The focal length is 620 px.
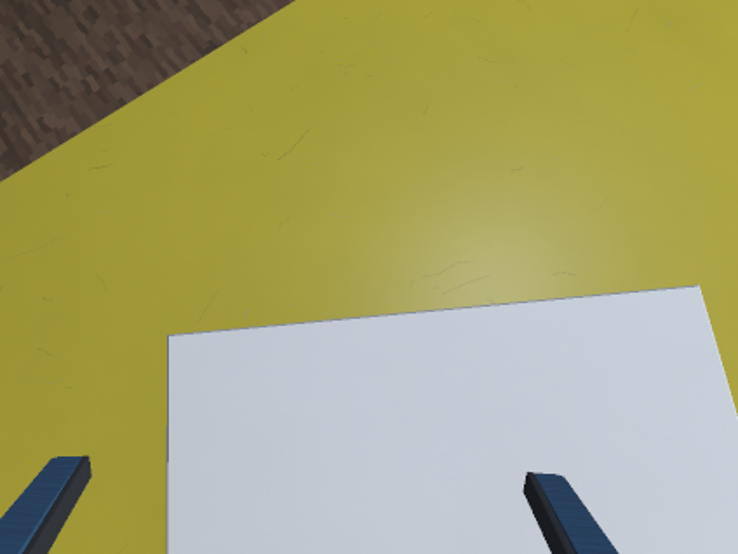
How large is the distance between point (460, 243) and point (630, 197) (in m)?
0.06

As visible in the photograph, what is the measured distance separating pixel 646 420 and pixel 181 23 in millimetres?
1145

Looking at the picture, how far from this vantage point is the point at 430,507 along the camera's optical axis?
0.15 m

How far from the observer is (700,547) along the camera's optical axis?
15.1cm

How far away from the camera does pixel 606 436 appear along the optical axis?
16.2 cm

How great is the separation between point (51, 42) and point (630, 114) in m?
1.15

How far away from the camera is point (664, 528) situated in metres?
0.15

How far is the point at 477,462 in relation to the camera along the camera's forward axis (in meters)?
0.16

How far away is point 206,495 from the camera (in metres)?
0.15

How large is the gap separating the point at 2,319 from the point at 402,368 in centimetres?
15.1

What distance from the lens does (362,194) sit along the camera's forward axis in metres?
0.23

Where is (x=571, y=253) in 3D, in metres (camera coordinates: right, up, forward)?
(0.071, 0.008, 0.225)

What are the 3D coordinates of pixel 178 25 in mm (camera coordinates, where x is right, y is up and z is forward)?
(-342, 446, 1115)

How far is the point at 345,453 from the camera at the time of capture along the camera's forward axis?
159 millimetres

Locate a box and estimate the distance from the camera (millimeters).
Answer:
(425, 535), 151 millimeters
